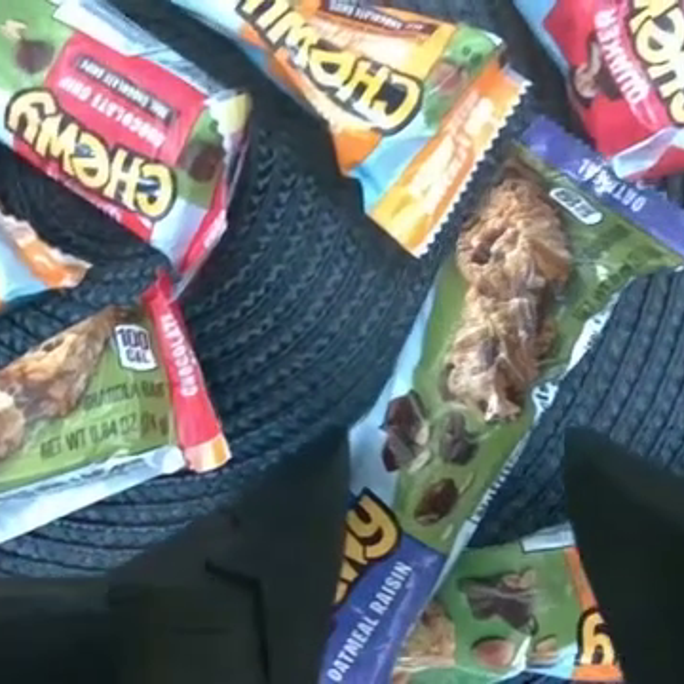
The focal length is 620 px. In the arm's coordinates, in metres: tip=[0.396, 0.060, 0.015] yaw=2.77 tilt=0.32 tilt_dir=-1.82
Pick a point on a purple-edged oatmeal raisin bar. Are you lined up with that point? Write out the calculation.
Purple-edged oatmeal raisin bar: at (502, 323)
Where the gripper would land: (458, 452)
Gap right in the image ≈ 0.008 m
Gap up in the image ≈ 0.023 m
Image right, in the arm's axes = (cos(yaw), sin(yaw)) = (cos(2.77), sin(2.77)) = (-0.932, 0.363)
Image up, in the arm's axes = (-sin(yaw), cos(yaw)) = (-0.363, -0.932)
Move = gap right · image right + gap up · image up = 0.008 · (-0.932, 0.363) + 0.023 · (-0.363, -0.932) = (-0.016, -0.019) m
New position = tip + move = (0.396, 0.060) + (-0.016, -0.019) = (0.380, 0.041) m
Distance to move = √((-0.016)² + (-0.019)²) = 0.025 m
Lined up (within 0.02 m)? 0.025 ≥ 0.02, so no
